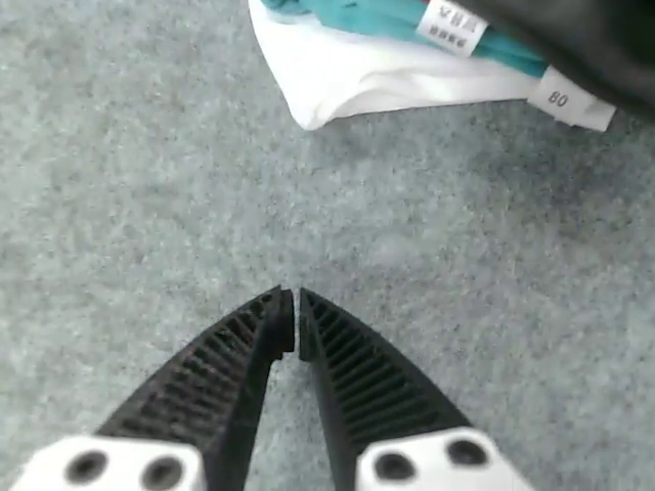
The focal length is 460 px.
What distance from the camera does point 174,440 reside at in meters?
0.081

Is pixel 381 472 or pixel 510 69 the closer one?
pixel 381 472

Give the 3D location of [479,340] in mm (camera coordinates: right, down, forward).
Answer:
(48, 31, 143)

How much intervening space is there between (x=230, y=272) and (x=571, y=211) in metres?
0.109

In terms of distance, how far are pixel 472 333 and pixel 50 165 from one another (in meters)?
0.136

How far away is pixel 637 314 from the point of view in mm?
147

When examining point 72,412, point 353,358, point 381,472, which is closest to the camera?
point 381,472

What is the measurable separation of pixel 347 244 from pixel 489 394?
63 mm

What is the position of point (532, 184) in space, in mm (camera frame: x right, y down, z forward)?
(67, -17, 148)

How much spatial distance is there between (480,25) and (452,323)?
8.3 centimetres

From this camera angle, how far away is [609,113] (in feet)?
0.401

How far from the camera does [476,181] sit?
147 mm

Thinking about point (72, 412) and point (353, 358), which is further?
point (72, 412)

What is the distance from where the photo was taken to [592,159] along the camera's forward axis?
0.150 m

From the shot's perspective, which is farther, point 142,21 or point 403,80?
point 142,21

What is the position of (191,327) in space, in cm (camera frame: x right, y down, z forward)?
(-3.8, 2.6, 13.8)

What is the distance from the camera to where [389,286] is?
5.61 inches

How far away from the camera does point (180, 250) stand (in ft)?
0.456

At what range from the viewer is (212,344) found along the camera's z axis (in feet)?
0.351

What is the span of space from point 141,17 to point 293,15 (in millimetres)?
52

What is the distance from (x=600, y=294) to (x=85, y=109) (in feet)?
0.552

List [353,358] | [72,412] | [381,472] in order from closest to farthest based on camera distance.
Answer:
1. [381,472]
2. [353,358]
3. [72,412]

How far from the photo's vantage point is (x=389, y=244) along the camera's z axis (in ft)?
0.471
